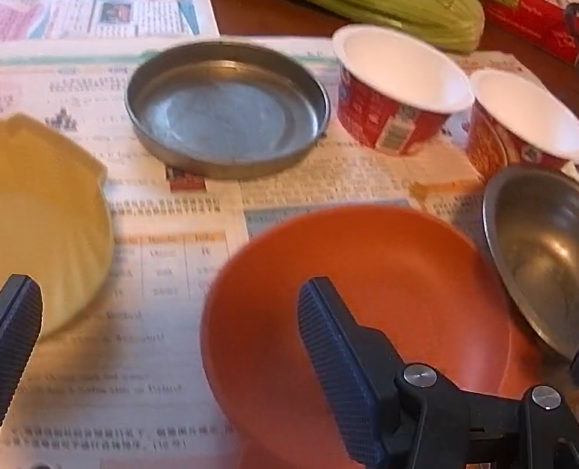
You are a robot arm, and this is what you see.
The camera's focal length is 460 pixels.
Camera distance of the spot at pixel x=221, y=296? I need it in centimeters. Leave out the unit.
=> 19.3
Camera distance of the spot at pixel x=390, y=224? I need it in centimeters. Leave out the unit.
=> 24.2
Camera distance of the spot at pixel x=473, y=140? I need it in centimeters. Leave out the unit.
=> 32.1
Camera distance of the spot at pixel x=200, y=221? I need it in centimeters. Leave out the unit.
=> 24.8
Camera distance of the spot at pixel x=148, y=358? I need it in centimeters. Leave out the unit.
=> 19.4
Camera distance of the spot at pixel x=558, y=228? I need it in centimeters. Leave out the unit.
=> 28.5
